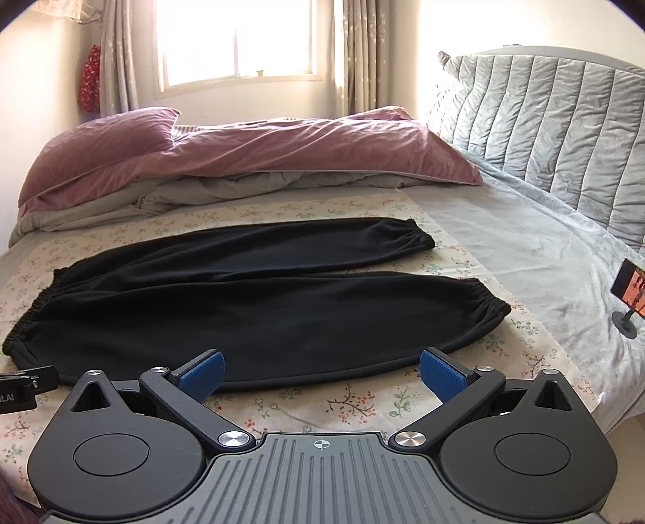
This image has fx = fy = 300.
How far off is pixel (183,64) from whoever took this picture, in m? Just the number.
1.911
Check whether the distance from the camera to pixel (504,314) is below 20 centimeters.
no
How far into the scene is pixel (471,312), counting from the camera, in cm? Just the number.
42.3
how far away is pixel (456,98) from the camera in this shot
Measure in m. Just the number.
1.278
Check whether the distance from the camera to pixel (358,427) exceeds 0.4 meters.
no
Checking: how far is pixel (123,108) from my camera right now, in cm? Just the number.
171.2
